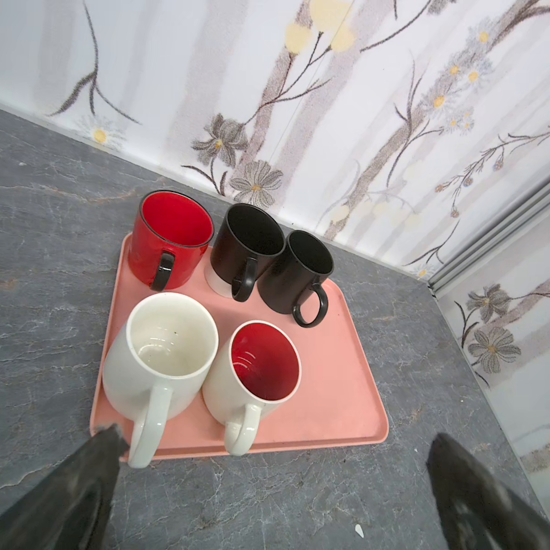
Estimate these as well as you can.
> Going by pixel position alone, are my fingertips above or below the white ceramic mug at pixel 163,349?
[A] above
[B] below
B
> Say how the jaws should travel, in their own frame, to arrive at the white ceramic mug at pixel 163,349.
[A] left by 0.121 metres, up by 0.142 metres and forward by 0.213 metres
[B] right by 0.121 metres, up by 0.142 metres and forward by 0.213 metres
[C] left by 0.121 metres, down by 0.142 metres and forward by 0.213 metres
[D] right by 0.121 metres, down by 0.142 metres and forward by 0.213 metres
C
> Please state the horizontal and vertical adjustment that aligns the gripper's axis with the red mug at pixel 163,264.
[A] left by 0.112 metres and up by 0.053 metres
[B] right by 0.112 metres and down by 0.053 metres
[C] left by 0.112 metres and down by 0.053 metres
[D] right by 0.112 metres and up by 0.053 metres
C
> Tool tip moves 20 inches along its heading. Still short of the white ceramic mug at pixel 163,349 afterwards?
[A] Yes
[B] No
B
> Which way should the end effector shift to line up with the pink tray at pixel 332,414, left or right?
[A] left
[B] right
B
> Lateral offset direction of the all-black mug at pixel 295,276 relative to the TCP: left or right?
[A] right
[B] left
A
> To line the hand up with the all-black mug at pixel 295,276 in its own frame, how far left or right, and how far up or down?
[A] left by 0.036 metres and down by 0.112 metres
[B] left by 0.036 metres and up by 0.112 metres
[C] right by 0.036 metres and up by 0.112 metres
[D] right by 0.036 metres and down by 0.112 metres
D
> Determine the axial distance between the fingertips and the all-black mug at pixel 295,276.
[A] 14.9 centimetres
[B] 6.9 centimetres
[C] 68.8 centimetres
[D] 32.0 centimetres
D
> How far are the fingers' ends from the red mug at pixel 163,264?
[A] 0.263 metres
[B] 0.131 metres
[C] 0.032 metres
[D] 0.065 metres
A
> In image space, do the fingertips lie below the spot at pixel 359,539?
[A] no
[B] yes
A
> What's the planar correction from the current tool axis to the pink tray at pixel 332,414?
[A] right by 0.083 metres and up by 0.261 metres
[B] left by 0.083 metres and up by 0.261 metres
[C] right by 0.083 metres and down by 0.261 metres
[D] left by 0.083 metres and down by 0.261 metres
C
